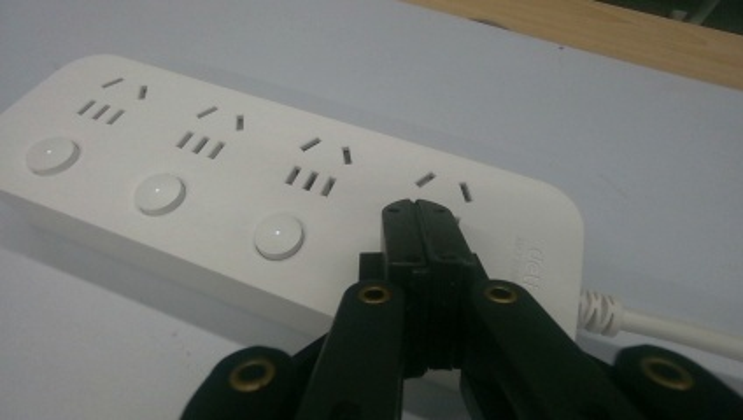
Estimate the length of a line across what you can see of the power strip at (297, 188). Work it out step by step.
Actual size: about 7.1 cm
Edge pixels: (261, 313), (319, 115)
Size in pixels = sqrt((319 - 261)^2 + (313 - 115)^2) = 206 px
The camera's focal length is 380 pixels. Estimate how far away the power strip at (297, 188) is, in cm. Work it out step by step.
Depth = focal length * actual size / size in pixels = 380 * 7.1 / 206 = 13.1 cm
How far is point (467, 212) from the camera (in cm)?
12.0
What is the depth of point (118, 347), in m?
0.124
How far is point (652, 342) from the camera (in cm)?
13.2
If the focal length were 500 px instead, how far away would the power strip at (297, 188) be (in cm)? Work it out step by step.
Depth = focal length * actual size / size in pixels = 500 * 7.1 / 206 = 17.2 cm
